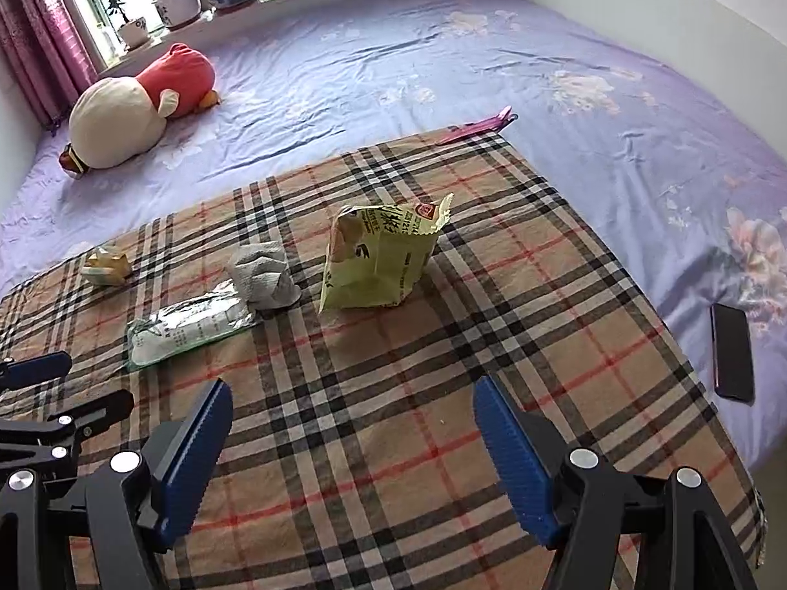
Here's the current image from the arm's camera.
If this photo were printed and then turned round through a full circle, which side would the crumpled grey wad be on, right or left? -> left
In a left-right flipped copy of this picture, which side would the red-and-cream plush toy be on relative to the crumpled grey wad, right or left? -> right
If I want to set a napkin beside the red-and-cream plush toy on the side away from the pink strip, which side of the red-and-cream plush toy is that in the image, right or left? -> left
A time-of-flight sensor at the camera times light round trips. Which gives the longer round trip: the red-and-cream plush toy or the pink strip? -> the red-and-cream plush toy
Trimming the image from the top edge downward, which of the pink strip or the crumpled grey wad stays visible longer? -> the crumpled grey wad
If tape were laid horizontally from the left edge of the picture, which would it reach only using more tape, the green-and-white flat packet at [188, 329] or the pink strip? -> the pink strip
